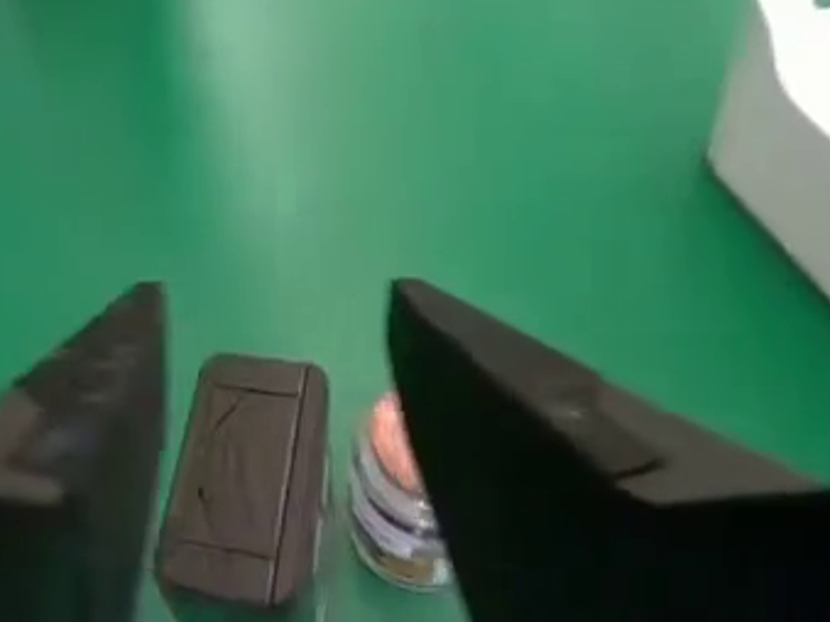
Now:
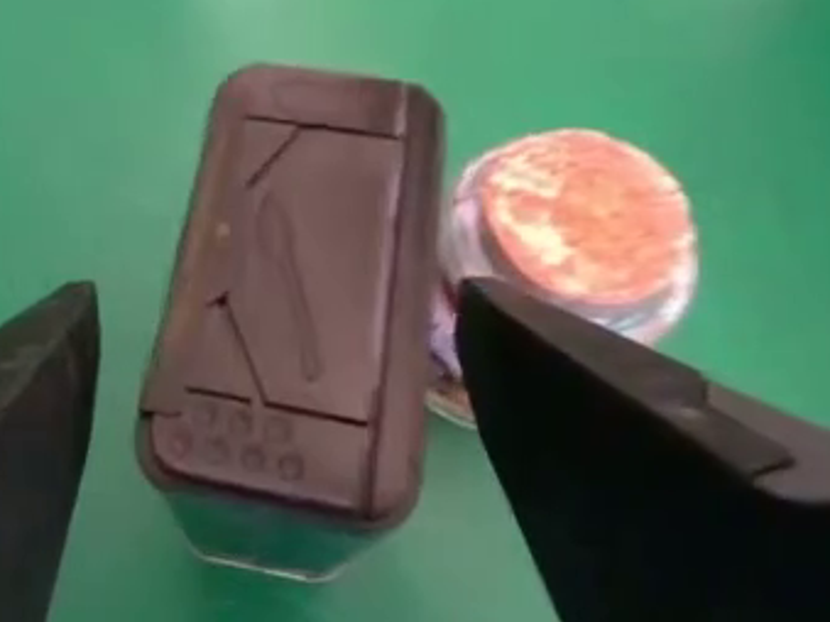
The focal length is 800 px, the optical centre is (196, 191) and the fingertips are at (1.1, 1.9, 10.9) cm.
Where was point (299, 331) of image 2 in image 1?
[239, 508]
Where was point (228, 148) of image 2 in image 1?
[206, 403]
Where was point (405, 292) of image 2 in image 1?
[300, 486]
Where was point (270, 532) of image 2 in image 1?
out of view
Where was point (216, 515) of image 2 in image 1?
[194, 613]
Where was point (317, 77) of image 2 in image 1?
[254, 360]
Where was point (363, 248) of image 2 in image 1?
[277, 461]
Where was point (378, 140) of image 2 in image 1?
[287, 398]
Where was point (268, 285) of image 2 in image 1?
[225, 483]
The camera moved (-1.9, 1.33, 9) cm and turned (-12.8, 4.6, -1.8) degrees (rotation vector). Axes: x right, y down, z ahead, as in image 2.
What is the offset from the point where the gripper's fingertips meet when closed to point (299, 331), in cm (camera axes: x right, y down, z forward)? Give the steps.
In image 1: (239, 508)
Lens distortion: small
With the camera's turn undone = (239, 508) rotated by (12.8, -4.6, 1.8) degrees = (167, 315)
Disparity in x = 167 - 299 = -132 px
Pixels from centre = 167 - 196 = -29 px
Depth = (focal length · move right - pixels from centre · move ahead) / disparity = (800 · (-1.9) - (-29) · 9) / (-132) = (-1520 - (-261)) / (-132) = -1259 / (-132) = 9.5 cm
Right of the camera = (x - centre x) · depth / focal length = (299 - 196) · 9.5 / 800 = 1.2 cm
Down from the camera = (y - centre y) · depth / focal length = (331 - 191) · 9.5 / 800 = 1.7 cm
Offset = (right, down, depth) - fingertips = (1.2, 1.7, 9.5) - (1.1, 1.9, 10.9) = (0.1, -0.2, -1.4) cm
Would the fingertips close on that exact spot? yes
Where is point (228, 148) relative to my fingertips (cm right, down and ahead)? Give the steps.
In image 1: (206, 403)
Lens distortion: small
With the camera's turn undone = (206, 403) rotated by (12.8, -4.6, 1.8) degrees = (138, 219)
Disparity in x = 138 - 228 = -90 px
Pixels from centre = 138 - 196 = -58 px
Depth = (focal length · move right - pixels from centre · move ahead) / disparity = (800 · (-1.9) - (-58) · 9) / (-90) = (-1520 - (-522)) / (-90) = -998 / (-90) = 11.1 cm
Right of the camera = (x - centre x) · depth / focal length = (228 - 196) · 11.1 / 800 = 0.4 cm
Down from the camera = (y - centre y) · depth / focal length = (148 - 191) · 11.1 / 800 = -0.6 cm
Offset = (right, down, depth) - fingertips = (0.4, -0.6, 11.1) - (1.1, 1.9, 10.9) = (-0.7, -2.5, 0.2) cm
Would the fingertips close on that exact spot? no
